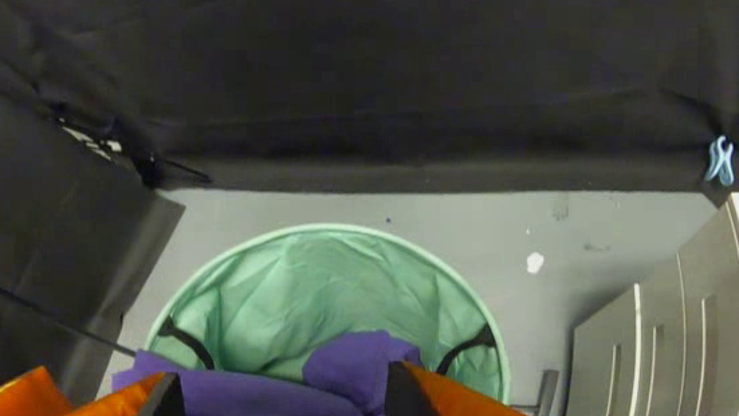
Input: Tell me if pixel (415, 400) is farther away than pixel (35, 10).
Output: no
Input: Looking at this photo, is pixel (577, 254) farther from the camera than pixel (90, 57)?
Output: yes
Input: What's the depth of pixel (266, 160) in this frame? Reply in plain English.
Output: Pixel (266, 160) sits about 923mm away.
Input: Checking: how far is pixel (217, 228) from my camera right now? Reply in plain English.
Output: Somewhere near 1003mm.
